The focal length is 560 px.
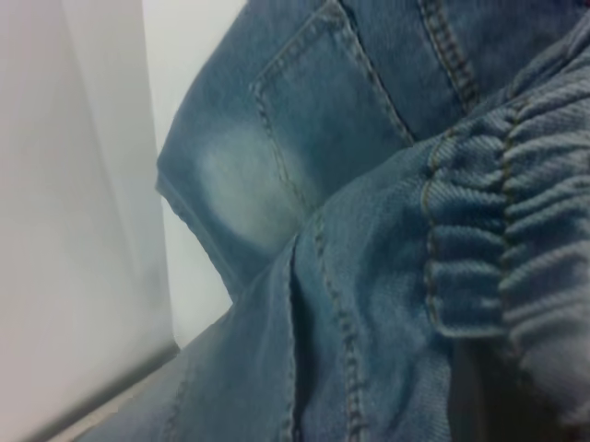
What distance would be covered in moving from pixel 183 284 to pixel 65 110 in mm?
305

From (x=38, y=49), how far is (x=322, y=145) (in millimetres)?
282

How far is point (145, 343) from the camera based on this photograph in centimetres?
102.3

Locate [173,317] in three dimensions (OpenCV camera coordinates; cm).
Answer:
(-18.8, 14.7, 90.4)

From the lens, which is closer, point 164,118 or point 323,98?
point 323,98

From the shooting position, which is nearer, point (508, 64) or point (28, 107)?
point (508, 64)

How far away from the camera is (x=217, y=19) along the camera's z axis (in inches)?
13.66

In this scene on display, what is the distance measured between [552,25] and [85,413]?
1030 millimetres

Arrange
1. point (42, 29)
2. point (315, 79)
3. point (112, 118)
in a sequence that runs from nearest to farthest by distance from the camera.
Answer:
point (315, 79) → point (42, 29) → point (112, 118)

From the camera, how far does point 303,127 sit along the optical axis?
0.31 metres

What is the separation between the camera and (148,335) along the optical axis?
1012mm

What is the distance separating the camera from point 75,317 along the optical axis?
795mm

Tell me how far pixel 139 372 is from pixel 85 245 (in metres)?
0.48

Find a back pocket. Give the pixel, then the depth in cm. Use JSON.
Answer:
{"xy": [304, 121], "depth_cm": 30.2}

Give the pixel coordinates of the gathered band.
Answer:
(516,231)

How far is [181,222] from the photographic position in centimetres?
62.2

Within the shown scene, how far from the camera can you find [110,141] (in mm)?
581

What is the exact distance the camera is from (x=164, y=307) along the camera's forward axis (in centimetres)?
96.8

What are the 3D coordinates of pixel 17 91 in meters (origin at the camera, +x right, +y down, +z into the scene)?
(-0.226, -0.112, 0.471)
